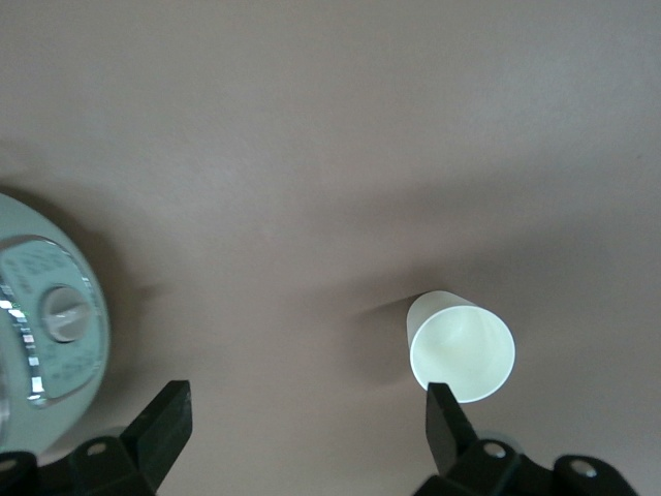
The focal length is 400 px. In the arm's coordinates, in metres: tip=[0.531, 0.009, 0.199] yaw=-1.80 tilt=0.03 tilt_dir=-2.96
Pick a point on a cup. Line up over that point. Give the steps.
Cup: pixel (460, 343)
Spot straight below the gripper: (320, 294)
Gap right in the picture: about 0.127 m
Gap up in the picture: about -0.045 m
Picture right, in the arm's axes = (cos(yaw), sin(yaw)) = (cos(-1.80), sin(-1.80)) = (-0.227, -0.974)
Picture up, in the arm's axes = (-sin(yaw), cos(yaw)) = (0.974, -0.227)
Move = gap right * picture right + gap up * picture up = 0.127 * (-0.227, -0.974) + (-0.045) * (0.974, -0.227) = (-0.073, -0.113) m
Target = tip + move = (0.531, 0.009) + (-0.073, -0.113) = (0.458, -0.104) m
Length of the move = sqrt((-0.073)^2 + (-0.113)^2) = 0.135 m
Lined up to begin with (within 0.02 m)? 0.135 >= 0.02, so no
